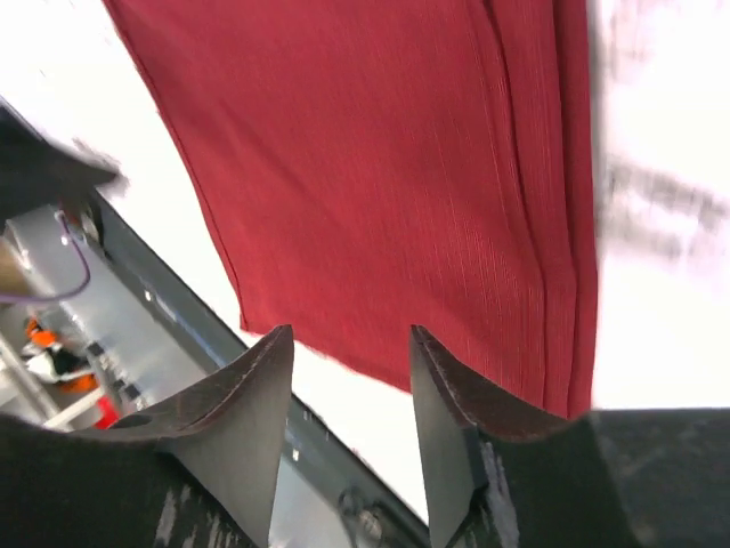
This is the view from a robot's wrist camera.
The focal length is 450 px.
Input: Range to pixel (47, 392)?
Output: 1.909 m.
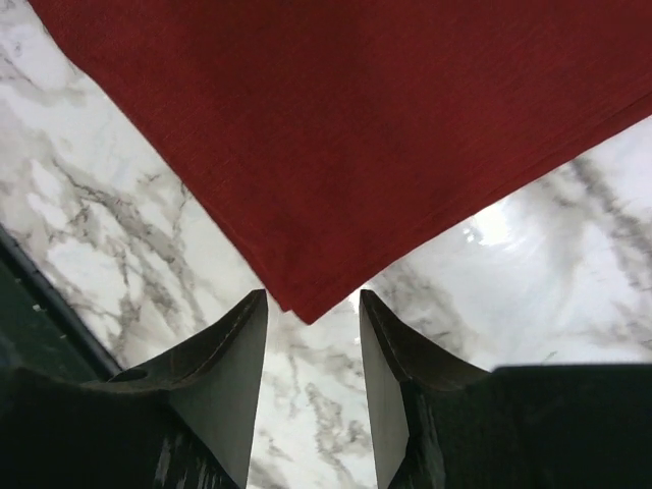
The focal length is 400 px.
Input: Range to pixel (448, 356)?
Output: 0.086 m.
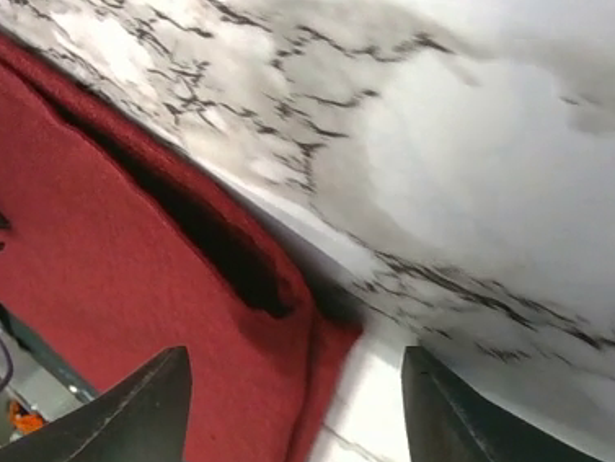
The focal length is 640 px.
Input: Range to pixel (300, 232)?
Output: 0.148 m.
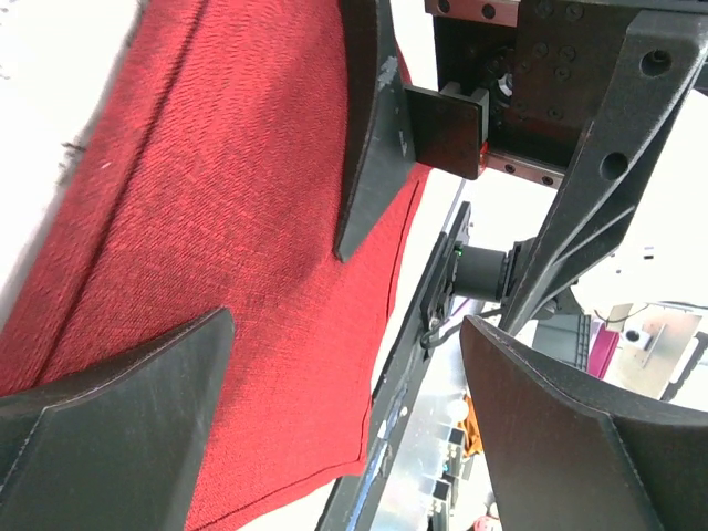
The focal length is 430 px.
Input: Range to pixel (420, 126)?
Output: 0.230 m.
